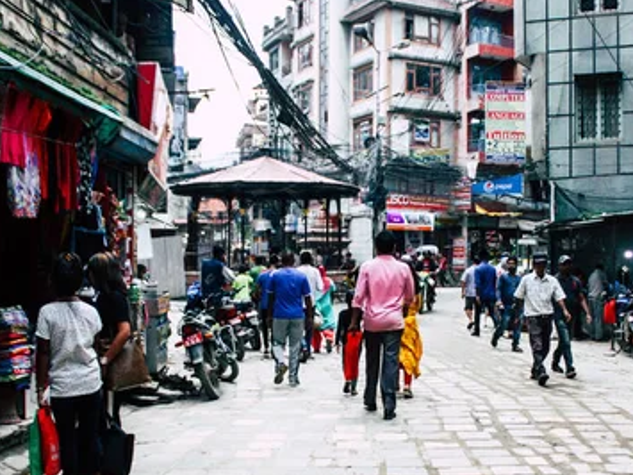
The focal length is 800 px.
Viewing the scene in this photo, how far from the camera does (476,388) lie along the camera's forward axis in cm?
1060

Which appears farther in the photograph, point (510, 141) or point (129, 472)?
point (510, 141)

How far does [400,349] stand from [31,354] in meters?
3.91

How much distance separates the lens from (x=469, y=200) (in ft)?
146

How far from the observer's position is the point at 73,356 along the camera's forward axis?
18.1 feet

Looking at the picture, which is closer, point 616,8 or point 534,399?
point 534,399

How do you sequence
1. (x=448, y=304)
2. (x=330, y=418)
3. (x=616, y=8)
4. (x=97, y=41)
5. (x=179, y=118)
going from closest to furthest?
(x=330, y=418)
(x=97, y=41)
(x=616, y=8)
(x=448, y=304)
(x=179, y=118)

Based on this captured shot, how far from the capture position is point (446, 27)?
47.1 meters

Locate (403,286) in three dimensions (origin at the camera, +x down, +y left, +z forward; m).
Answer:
(0.55, -0.98, 8.89)

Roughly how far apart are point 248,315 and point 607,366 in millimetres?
6611

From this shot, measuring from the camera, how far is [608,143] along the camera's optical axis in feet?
77.1

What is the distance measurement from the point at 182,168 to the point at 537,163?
20910 mm

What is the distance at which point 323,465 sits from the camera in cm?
654

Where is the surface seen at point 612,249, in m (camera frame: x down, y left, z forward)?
(0.30, -7.73, 20.26)

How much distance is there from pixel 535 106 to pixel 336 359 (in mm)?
13097

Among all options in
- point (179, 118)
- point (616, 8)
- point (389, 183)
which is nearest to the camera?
point (616, 8)

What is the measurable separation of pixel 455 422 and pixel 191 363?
393 centimetres

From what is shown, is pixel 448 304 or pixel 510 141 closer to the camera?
pixel 510 141

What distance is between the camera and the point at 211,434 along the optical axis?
800cm

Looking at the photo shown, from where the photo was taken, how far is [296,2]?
5431 cm

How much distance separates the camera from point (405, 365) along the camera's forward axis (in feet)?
32.4

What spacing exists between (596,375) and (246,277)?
7620mm

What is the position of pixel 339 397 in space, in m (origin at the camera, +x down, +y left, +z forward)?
(2.04, -0.30, 10.09)
